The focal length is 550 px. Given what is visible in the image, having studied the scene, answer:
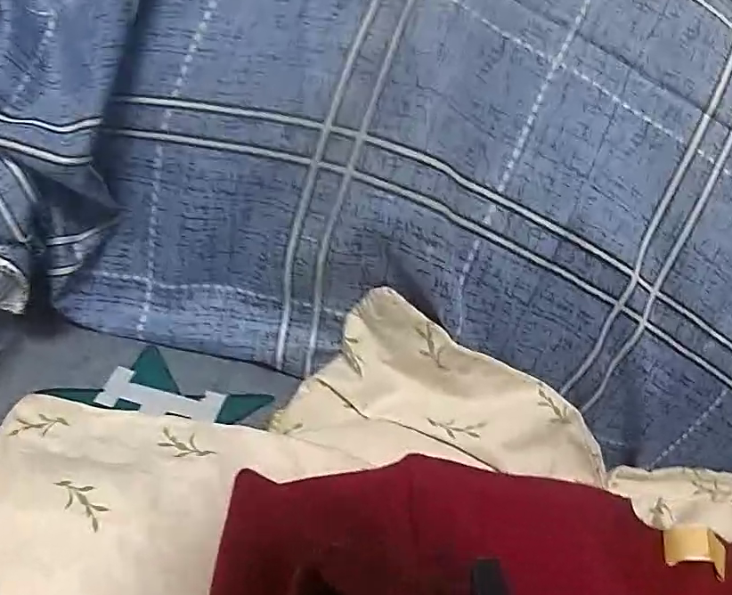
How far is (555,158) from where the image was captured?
219 millimetres

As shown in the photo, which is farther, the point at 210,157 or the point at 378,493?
the point at 210,157

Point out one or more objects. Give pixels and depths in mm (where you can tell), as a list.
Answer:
- small tan tag [694,545]: 202 mm
- small dark red garment [346,541]
- big blue plaid pillow [507,140]: 219 mm

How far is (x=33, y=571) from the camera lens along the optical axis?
13.8 cm

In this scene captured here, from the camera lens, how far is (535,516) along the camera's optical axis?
0.184m

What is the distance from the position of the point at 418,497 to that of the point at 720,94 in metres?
0.223

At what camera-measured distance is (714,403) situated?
23.7 cm

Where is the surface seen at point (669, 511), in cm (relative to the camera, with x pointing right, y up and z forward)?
(15.9, -10.5, 23.8)

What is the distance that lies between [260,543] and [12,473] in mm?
107

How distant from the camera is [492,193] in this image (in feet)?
0.732

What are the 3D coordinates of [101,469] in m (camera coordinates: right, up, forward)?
(-0.098, -0.057, 0.177)

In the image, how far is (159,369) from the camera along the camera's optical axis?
248mm

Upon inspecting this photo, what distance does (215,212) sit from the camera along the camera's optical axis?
237 millimetres

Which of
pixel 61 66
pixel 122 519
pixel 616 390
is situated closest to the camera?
pixel 122 519

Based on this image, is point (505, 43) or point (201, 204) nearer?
point (505, 43)

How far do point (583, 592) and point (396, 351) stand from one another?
13.0cm

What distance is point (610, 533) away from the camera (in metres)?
0.194

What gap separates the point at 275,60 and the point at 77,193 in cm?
10.4
